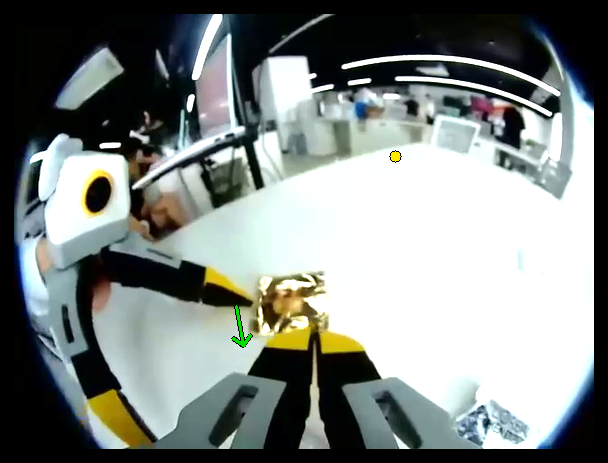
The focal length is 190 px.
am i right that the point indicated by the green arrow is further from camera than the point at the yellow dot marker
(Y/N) N.
